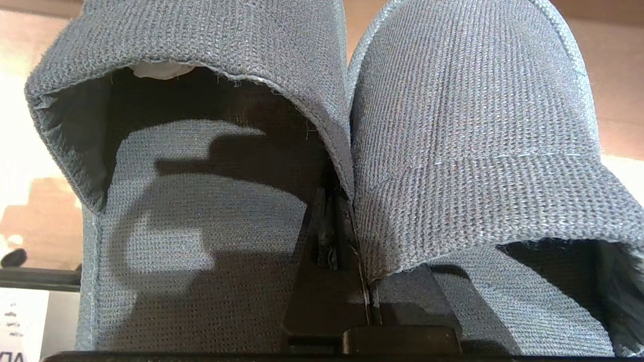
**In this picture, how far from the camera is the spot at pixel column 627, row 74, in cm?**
Estimated at 60.2 centimeters.

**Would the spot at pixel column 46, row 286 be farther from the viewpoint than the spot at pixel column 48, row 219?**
No.

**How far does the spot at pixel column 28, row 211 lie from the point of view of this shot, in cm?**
Its depth is about 57.3 centimeters.

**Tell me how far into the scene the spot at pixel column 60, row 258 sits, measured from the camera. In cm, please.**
It's roughly 56.8 centimeters from the lens.

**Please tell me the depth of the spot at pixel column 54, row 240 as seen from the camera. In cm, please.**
Estimated at 57.0 centimeters.

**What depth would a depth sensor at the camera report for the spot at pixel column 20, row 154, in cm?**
Depth: 58.1 centimeters.

